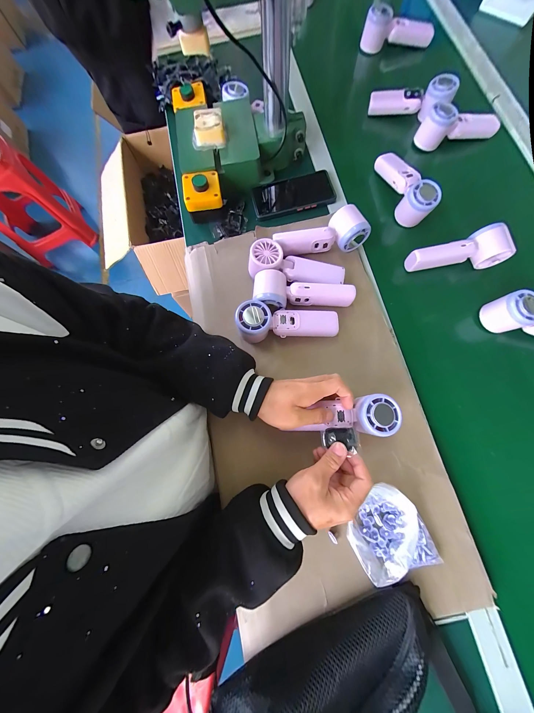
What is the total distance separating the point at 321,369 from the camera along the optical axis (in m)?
0.380

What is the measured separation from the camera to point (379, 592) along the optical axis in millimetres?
292

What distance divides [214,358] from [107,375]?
0.118 metres

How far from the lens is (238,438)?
1.172 ft

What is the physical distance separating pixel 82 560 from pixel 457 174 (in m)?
0.894

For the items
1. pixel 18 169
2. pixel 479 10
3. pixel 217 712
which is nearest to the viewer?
pixel 217 712

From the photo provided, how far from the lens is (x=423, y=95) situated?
0.478 metres

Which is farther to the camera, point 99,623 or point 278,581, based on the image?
point 278,581

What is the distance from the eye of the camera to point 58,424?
0.170m

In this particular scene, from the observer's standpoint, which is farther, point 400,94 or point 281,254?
point 400,94

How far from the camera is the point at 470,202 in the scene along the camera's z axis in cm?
57.9

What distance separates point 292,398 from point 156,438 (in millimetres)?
159

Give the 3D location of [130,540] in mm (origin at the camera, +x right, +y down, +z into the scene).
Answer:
(-113, 152, 188)

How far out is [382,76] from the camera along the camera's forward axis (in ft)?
2.027

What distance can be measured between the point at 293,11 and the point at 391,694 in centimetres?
87.1

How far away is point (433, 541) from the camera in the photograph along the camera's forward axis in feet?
1.044

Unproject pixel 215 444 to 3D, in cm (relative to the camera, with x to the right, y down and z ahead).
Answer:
(-8.0, 13.6, 35.4)

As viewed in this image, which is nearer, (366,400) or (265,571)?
(265,571)

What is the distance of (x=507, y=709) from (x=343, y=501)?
0.344 metres

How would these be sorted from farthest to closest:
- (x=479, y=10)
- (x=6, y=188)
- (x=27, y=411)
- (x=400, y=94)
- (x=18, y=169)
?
(x=18, y=169) → (x=6, y=188) → (x=479, y=10) → (x=400, y=94) → (x=27, y=411)

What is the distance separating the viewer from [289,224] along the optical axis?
0.446 meters

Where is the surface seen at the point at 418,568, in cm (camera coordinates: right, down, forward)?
(20.6, 28.7, 30.9)

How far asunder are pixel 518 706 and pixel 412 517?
248 mm
